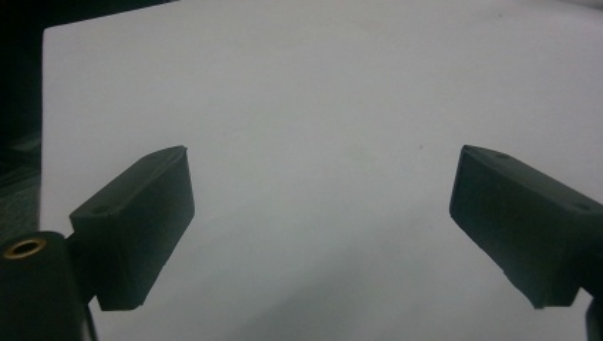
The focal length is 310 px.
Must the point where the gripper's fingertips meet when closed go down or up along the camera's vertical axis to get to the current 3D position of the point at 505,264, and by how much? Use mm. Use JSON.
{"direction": "down", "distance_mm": 22}

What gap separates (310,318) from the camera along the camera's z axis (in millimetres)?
125

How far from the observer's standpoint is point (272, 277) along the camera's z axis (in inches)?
5.42

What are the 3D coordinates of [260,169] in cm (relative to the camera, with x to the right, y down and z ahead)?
(-2.4, -0.1, 18.3)

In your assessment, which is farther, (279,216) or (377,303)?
(279,216)

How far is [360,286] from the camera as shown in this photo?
0.133 m

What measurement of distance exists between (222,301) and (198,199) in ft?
0.201

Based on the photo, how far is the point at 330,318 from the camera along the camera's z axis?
0.125 meters

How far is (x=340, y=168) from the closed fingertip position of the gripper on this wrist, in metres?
0.070

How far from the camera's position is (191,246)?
0.495 ft

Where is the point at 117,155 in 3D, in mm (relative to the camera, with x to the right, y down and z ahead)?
(-118, -10, 197)

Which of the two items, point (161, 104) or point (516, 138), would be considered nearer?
point (516, 138)

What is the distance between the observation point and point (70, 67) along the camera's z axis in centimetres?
28.0

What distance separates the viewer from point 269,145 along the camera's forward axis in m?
0.196

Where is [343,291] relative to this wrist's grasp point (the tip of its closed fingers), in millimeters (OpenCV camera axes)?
(8, 50, 20)

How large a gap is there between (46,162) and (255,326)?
0.177 m

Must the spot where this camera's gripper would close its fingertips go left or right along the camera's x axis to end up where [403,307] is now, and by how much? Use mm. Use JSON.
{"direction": "right", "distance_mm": 32}

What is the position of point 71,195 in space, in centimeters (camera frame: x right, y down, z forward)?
(-13.3, 1.4, 17.7)

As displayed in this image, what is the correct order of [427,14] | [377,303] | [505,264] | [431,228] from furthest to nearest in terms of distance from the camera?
[427,14], [431,228], [377,303], [505,264]

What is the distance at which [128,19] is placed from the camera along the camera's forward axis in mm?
359

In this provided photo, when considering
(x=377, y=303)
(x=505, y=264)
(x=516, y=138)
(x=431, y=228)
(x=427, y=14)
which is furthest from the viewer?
(x=427, y=14)

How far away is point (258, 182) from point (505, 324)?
13.1 cm

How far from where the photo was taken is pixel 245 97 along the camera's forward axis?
0.771 ft

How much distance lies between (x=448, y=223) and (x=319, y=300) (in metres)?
0.075

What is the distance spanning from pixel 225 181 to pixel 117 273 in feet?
0.375

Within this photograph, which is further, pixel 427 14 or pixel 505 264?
pixel 427 14

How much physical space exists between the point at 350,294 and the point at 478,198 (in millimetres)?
70
